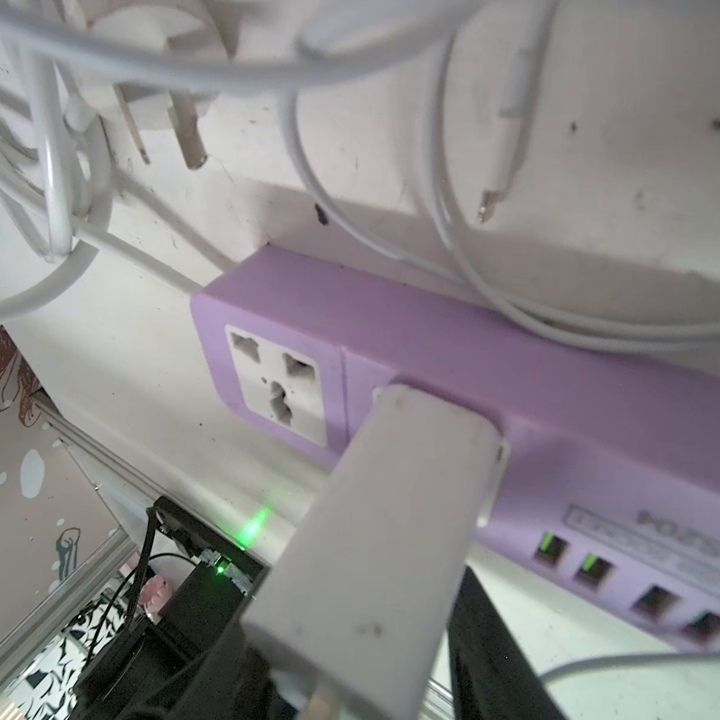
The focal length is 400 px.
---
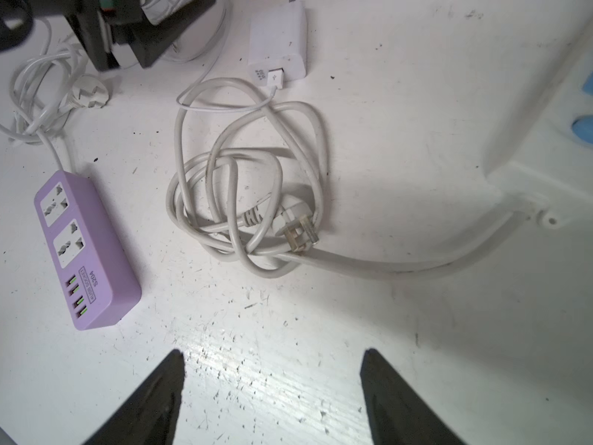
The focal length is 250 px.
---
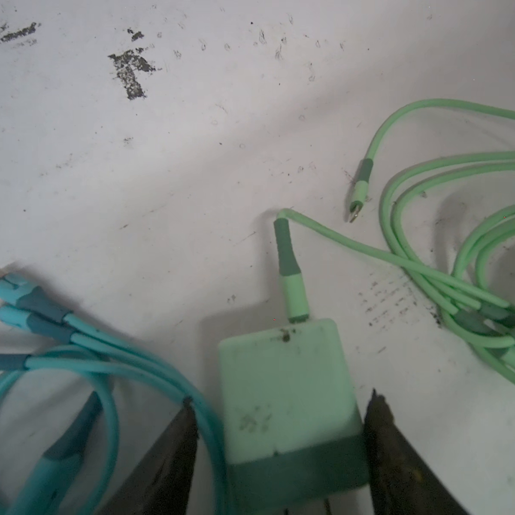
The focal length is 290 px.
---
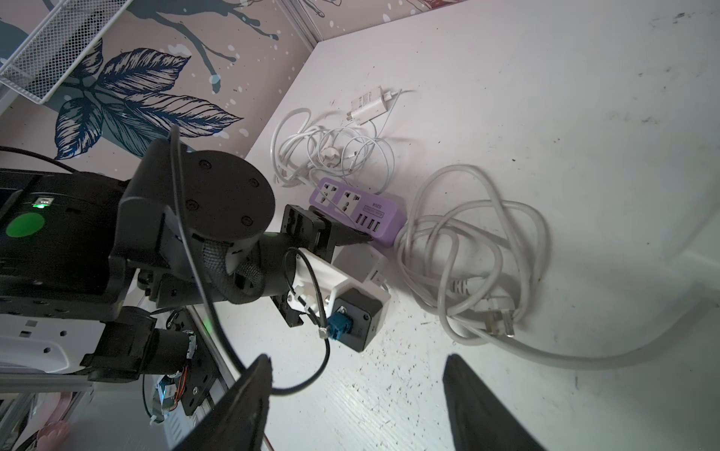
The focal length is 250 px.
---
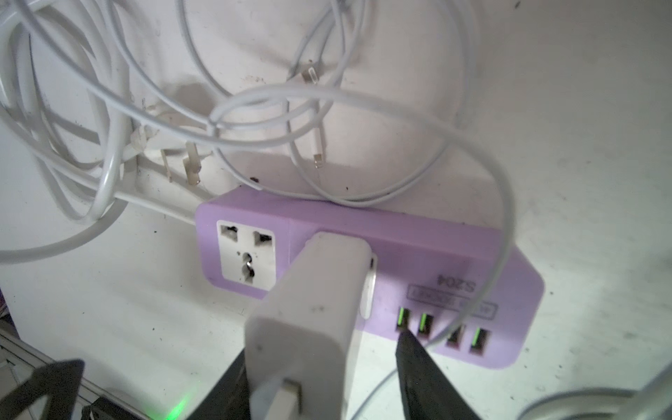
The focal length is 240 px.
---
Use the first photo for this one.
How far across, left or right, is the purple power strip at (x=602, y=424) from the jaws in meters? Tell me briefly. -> Best guess: 0.044 m right.
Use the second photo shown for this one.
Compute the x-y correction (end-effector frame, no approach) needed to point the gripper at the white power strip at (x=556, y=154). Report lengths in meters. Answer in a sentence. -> 0.161 m right and 0.054 m up should do it.
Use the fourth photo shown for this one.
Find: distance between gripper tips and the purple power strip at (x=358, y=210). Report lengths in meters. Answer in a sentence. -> I estimate 0.253 m.
